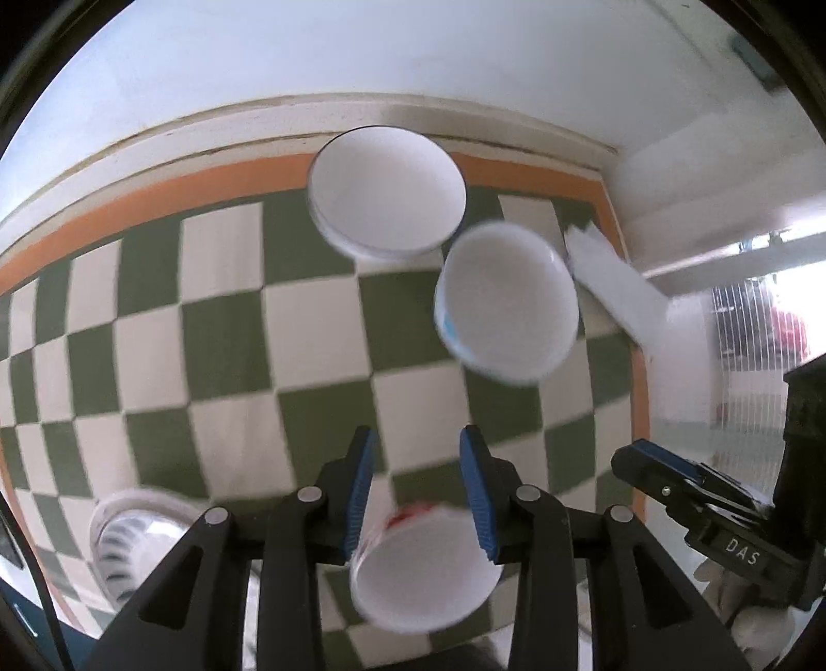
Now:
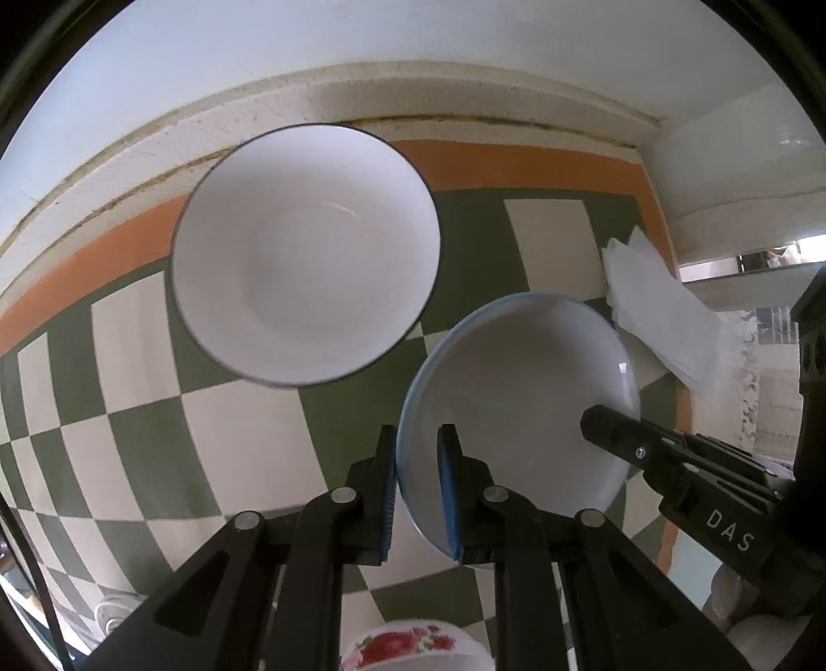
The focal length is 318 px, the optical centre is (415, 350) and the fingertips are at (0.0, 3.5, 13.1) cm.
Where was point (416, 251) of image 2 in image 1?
[449, 206]
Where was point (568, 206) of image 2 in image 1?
[541, 204]
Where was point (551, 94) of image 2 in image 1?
[534, 128]
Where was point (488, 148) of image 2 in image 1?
[488, 162]
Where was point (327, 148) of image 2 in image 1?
[404, 143]
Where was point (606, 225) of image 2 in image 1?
[569, 219]
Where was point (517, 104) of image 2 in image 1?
[511, 134]
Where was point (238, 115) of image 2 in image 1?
[334, 111]
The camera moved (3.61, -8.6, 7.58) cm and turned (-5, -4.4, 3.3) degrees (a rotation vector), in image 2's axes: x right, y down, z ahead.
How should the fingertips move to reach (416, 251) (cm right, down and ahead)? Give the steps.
Match in image 1: (449, 206)
Lens distortion: too large to triangulate
Depth by eye ≈ 12.6 cm
Right of the camera ≈ 0.0 cm
Down from the camera ≈ -4.1 cm
From the fingertips = (right, down, depth) - fingertips = (0.0, -4.1, 12.6) - (0.0, 3.5, 13.1) = (0.0, -7.6, -0.5) cm
Between the fingers? no
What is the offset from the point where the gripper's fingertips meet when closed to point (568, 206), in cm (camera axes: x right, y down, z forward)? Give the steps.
Match in image 1: (541, 204)
Lens distortion: too large to triangulate
Depth by eye ≈ 19.8 cm
Right of the camera ≈ 11.2 cm
Down from the camera ≈ -10.6 cm
From the fingertips = (right, down, depth) - fingertips = (11.2, -10.6, 19.8) - (0.0, 3.5, 13.1) = (11.2, -14.1, 6.7) cm
Between the fingers? no
